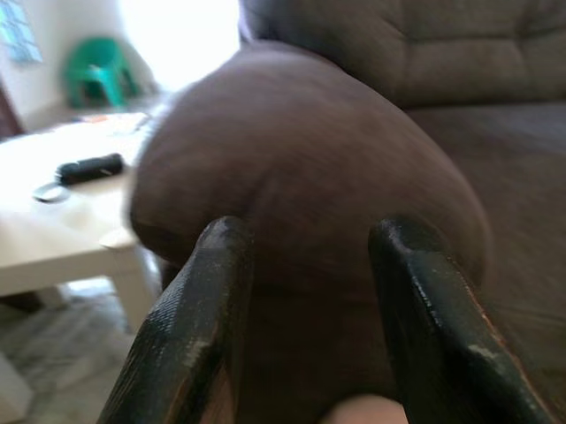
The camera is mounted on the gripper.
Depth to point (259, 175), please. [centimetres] 19.1
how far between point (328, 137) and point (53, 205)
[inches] 21.9
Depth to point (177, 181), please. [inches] 7.6
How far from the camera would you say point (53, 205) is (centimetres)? 58.3
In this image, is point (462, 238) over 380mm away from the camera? no
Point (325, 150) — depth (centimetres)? 20.1
